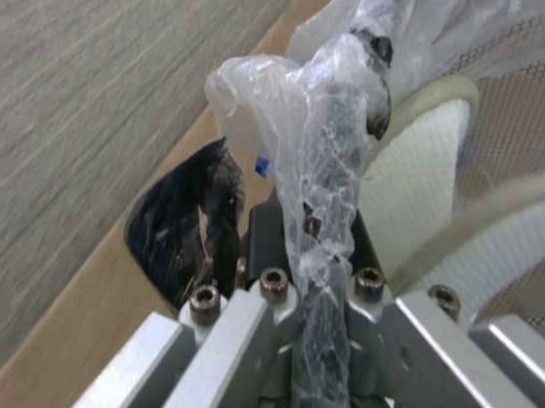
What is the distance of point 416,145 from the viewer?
140 millimetres

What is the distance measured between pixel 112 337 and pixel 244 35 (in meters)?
0.536

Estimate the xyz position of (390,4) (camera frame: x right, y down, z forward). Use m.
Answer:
(0.037, -0.047, 0.107)

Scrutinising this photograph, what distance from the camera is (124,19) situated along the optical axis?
707 millimetres

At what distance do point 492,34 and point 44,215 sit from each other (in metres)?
0.521

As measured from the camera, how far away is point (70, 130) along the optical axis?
0.541m

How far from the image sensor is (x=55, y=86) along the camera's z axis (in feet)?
1.915

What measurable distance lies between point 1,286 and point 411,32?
491 millimetres

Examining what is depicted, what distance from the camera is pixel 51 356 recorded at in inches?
14.98

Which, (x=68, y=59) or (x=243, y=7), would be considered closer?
(x=68, y=59)

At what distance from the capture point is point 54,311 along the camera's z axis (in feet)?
1.325

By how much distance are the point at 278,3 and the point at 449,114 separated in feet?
2.534

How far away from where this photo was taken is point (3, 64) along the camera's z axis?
0.589 m

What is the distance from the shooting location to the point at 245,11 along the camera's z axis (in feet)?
2.597

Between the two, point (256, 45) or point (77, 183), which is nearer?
point (77, 183)

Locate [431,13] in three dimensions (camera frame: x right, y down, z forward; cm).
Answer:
(5.4, -4.9, 11.7)

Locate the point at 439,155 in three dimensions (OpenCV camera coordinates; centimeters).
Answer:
(6.9, -1.5, 14.2)

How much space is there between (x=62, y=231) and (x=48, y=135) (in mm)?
147

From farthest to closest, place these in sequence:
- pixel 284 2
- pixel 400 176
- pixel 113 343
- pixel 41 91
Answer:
pixel 284 2
pixel 41 91
pixel 113 343
pixel 400 176

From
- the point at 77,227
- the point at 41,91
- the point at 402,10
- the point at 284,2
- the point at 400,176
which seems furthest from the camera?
the point at 284,2

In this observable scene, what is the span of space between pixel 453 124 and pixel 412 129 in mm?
19

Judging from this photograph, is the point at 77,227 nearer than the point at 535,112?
No

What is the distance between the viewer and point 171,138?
1.844ft
